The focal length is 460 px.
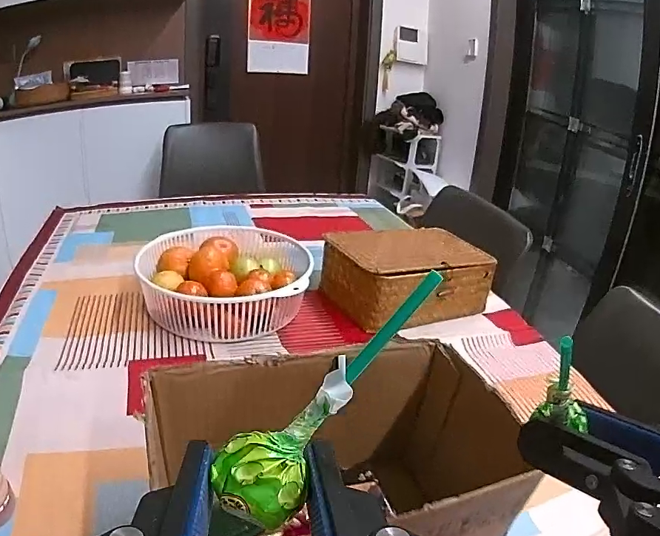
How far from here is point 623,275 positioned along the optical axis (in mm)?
1398

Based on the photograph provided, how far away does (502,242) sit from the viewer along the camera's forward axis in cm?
88.5

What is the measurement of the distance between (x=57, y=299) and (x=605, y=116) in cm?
175.0

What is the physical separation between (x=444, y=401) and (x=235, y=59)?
7.495 feet

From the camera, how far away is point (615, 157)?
137.1 cm

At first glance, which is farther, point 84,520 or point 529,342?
point 529,342

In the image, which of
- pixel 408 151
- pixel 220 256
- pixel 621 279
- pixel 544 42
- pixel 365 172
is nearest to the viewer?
pixel 220 256

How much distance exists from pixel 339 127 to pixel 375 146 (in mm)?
259

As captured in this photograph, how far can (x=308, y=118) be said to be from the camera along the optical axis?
2.477 m

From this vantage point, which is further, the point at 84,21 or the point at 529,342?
the point at 84,21

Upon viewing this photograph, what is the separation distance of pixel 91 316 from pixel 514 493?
59.3 cm

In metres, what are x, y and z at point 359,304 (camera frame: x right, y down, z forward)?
(0.041, 0.052, 0.642)

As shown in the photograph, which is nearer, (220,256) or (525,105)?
(220,256)

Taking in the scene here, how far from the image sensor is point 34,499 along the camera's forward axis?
0.307 meters

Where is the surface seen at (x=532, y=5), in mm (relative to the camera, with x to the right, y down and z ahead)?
(912, -1160, 1602)

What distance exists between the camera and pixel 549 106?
1.668 metres

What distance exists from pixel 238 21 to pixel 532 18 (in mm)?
1432

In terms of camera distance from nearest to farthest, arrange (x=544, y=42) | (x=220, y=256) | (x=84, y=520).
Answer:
(x=84, y=520), (x=220, y=256), (x=544, y=42)

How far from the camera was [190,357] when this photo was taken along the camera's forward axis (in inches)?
21.18

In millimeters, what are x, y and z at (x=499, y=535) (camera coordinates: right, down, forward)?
(125, 177, 261)

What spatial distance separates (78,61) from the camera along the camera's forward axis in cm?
175.3

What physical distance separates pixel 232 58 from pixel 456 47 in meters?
1.140

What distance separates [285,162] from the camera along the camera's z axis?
8.358 ft
